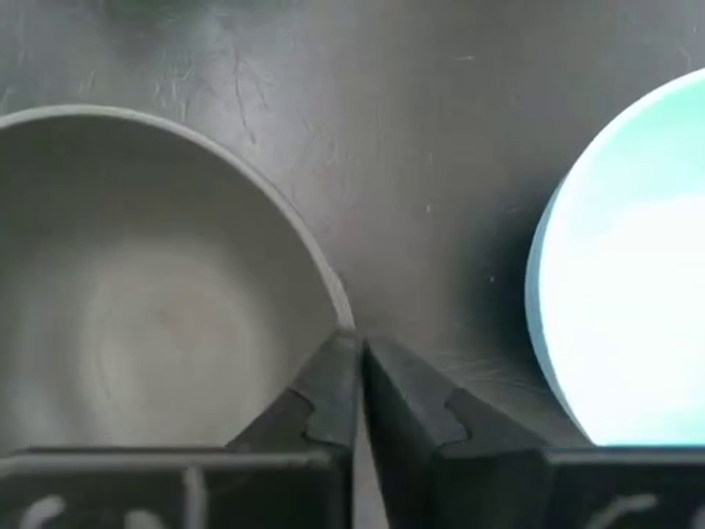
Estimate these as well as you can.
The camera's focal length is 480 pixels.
<question>40 centimetres — is the light blue bowl near (x=664, y=252) closer than that to the camera? Return a boolean.</question>
<answer>True</answer>
<question>So how far away from us is the spot at (x=673, y=172) in this picture? [centimetres] Reply in plain English.</question>
<answer>The camera is 19.6 centimetres from the spot at (x=673, y=172).</answer>
<question>From this vantage point, how far off is the olive bowl near (x=77, y=324)? [centimetres] Reply in plain English.</question>
<answer>Its depth is about 16.9 centimetres.</answer>
<question>Find the distance between the spot at (x=649, y=66) and the camera. [centimetres] Reply in plain English.</question>
<answer>It's about 23.9 centimetres away.</answer>
<question>Checking: how far is the spot at (x=660, y=331) from my camera right now? [centimetres] Reply in plain English.</question>
<answer>The camera is 20.9 centimetres from the spot at (x=660, y=331).</answer>
<question>Tell me how far into the scene the spot at (x=410, y=121) sits, measured from the camera. [centimetres] Reply in plain English.</question>
<answer>Roughly 23.6 centimetres.</answer>
<question>From the camera's point of view, is the spot at (x=679, y=353) or the spot at (x=369, y=396) farther away? Reply in plain English.</question>
<answer>That would be the spot at (x=679, y=353).</answer>
